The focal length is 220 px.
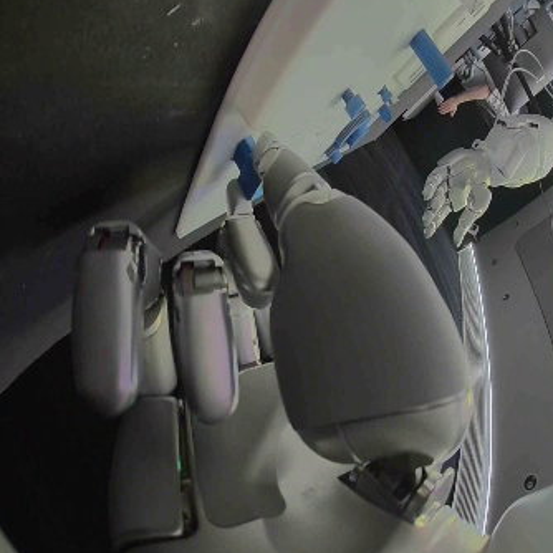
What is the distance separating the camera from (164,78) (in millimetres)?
59

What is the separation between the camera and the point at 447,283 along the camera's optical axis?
1.755 metres

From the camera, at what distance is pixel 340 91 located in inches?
4.79

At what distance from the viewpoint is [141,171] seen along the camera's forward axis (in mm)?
90

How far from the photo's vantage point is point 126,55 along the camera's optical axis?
0.043 meters

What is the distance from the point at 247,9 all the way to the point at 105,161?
7.0 cm

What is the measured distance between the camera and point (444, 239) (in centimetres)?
215.1

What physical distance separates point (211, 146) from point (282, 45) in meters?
0.057

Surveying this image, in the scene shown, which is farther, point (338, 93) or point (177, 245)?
point (177, 245)

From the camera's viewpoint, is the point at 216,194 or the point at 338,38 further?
the point at 216,194

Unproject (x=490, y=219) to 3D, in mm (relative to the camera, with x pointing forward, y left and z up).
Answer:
(1980, -2733, 468)

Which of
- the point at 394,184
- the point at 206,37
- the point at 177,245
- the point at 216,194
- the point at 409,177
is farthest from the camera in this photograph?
the point at 409,177

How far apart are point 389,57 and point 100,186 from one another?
195 millimetres

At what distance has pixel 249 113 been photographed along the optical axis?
0.087 metres

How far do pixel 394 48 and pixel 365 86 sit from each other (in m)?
0.039

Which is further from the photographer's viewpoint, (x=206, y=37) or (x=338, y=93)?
(x=338, y=93)

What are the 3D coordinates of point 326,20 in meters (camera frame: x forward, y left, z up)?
(0.055, -0.016, 0.071)

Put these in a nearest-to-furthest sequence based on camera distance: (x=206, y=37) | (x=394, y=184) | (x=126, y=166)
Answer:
(x=206, y=37)
(x=126, y=166)
(x=394, y=184)

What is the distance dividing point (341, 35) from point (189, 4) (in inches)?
2.46

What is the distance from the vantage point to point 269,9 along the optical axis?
0.057 metres

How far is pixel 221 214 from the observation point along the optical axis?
0.716 feet

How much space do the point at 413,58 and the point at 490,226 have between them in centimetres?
319.4

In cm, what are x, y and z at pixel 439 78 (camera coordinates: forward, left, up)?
(10.2, -11.3, 10.7)
